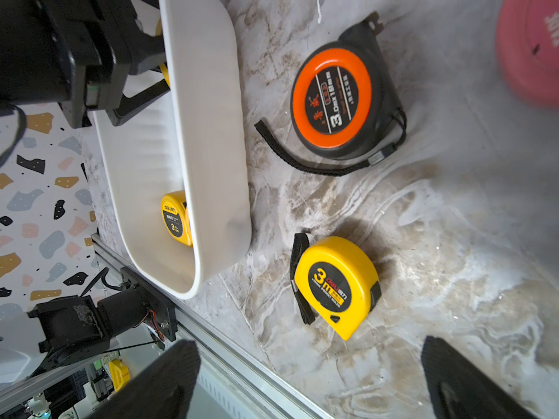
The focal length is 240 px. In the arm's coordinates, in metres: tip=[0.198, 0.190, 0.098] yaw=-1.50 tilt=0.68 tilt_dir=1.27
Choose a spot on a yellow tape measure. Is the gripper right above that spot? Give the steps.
Yellow tape measure: at (335, 283)
Going straight down, the gripper lands at: (389, 269)
Offset right in the picture ~ -0.025 m
Offset up in the picture ~ -0.006 m
Picture right, in the arm's axes = (cos(yaw), sin(yaw)) = (cos(-1.50), sin(-1.50)) = (0.071, -0.997)
Picture up, in the arm's axes = (-sin(yaw), cos(yaw)) = (0.997, 0.071)
Move = offset right * picture right + offset up * picture up = -0.025 * (0.071, -0.997) + (-0.006) * (0.997, 0.071) = (-0.008, 0.024) m
New position = tip + move = (0.198, 0.190) + (-0.008, 0.024) = (0.190, 0.214) m
Distance to move = sqrt((-0.008)**2 + 0.024**2) = 0.025 m
Lined up (within 0.02 m)? 0.025 >= 0.02, so no
